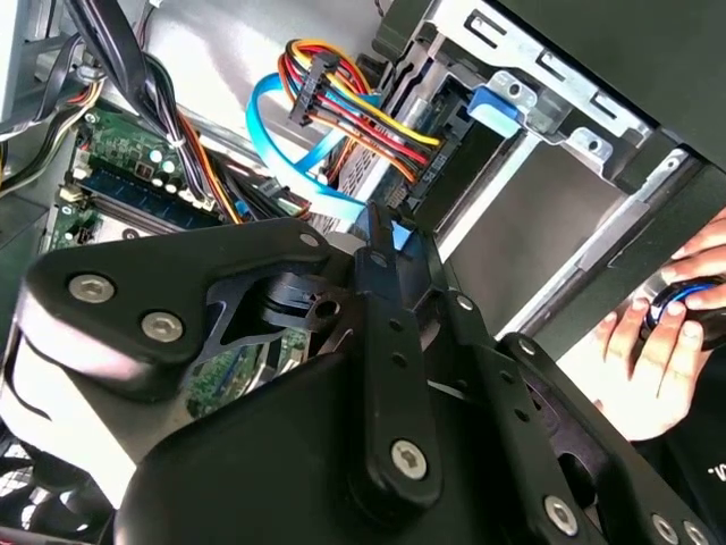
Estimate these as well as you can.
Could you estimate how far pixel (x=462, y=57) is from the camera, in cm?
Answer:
15.2
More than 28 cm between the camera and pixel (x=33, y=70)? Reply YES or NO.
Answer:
NO
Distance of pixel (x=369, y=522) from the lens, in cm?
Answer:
6.0
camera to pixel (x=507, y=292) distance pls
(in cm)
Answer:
22.8
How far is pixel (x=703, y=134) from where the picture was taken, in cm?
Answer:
13.7
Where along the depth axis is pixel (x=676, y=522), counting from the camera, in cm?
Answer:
8.0
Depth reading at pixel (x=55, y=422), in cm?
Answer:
7.1
